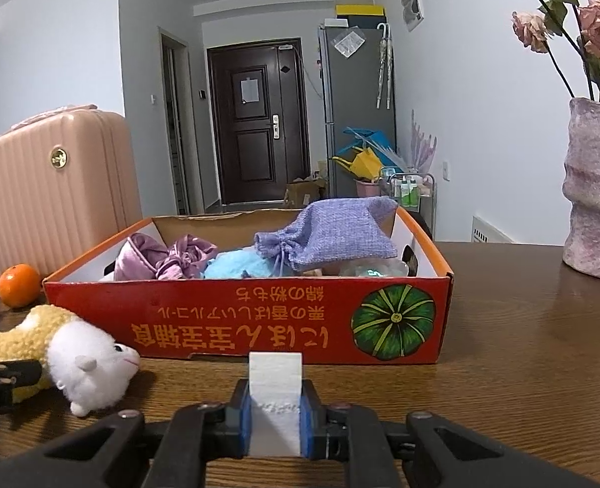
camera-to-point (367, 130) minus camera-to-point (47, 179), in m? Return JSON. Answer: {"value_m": 2.32}
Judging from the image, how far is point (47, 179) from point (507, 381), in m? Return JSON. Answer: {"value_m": 0.55}
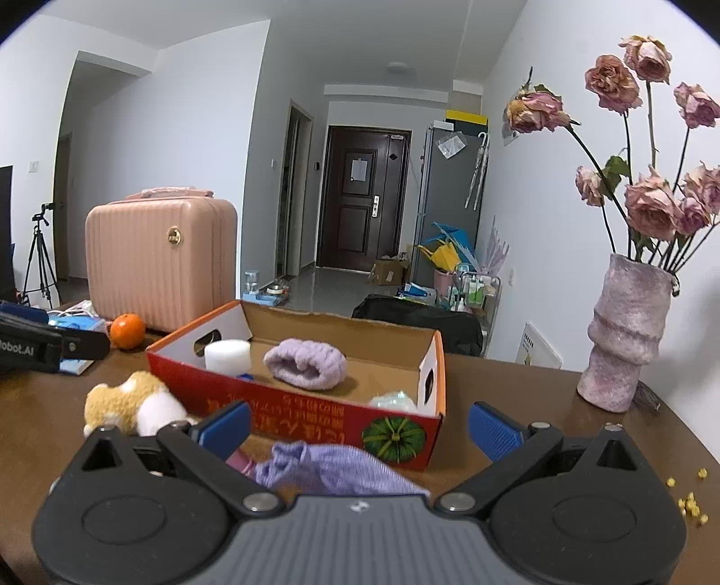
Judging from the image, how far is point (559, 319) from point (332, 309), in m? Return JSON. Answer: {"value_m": 2.37}
